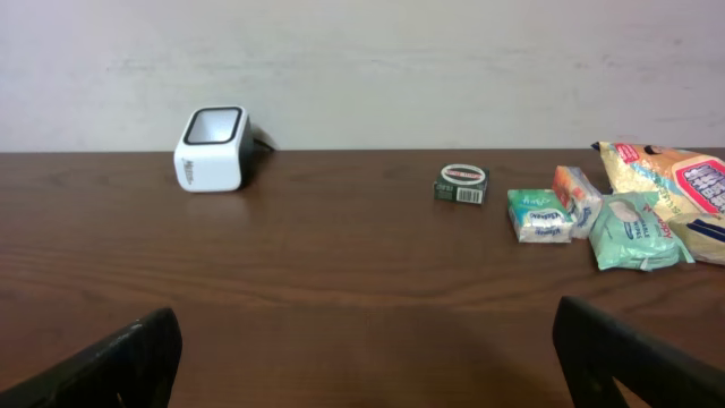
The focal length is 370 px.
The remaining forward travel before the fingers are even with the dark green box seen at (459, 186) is 351 millimeters.
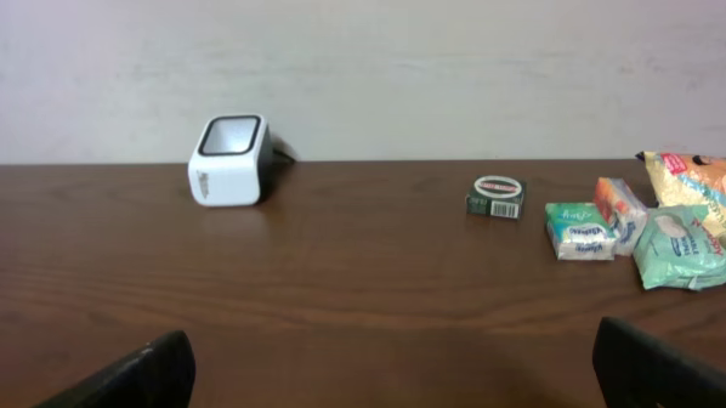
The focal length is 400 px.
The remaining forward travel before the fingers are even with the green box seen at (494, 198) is 352 millimeters.
